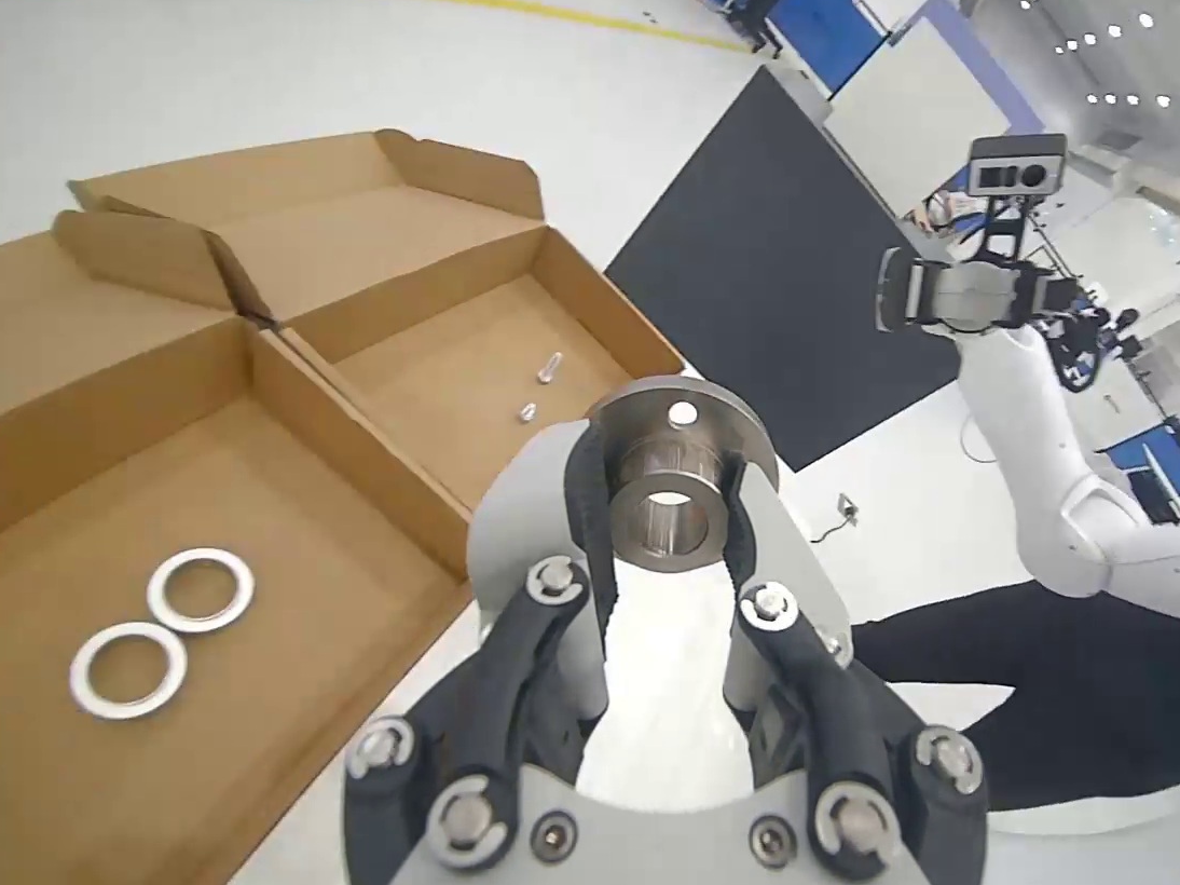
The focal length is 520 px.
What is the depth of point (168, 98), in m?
1.12
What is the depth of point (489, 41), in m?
2.20
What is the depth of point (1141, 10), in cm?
440.6
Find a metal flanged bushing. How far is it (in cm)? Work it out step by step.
Pixel: (672, 434)
Endpoints: (671, 376), (706, 564)
Size in the image = √((706 - 671)² + (564 - 376)²) = 191 px
Actual size ≈ 4.8 cm
Distance = focal length · actual size / size in the image = 520 · 4.8 / 191 = 13.1 cm
